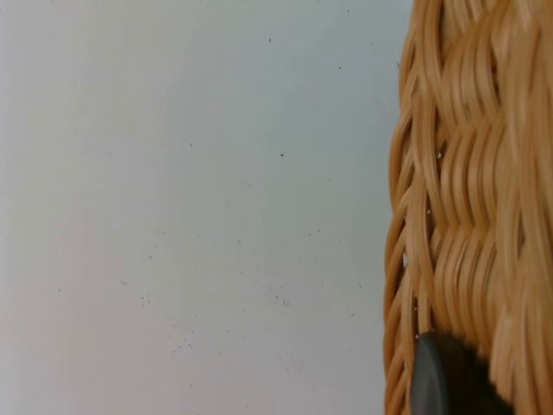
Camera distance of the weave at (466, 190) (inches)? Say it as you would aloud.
four inches
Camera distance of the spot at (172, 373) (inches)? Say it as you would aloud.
eleven inches
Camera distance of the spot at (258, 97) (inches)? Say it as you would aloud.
twelve inches
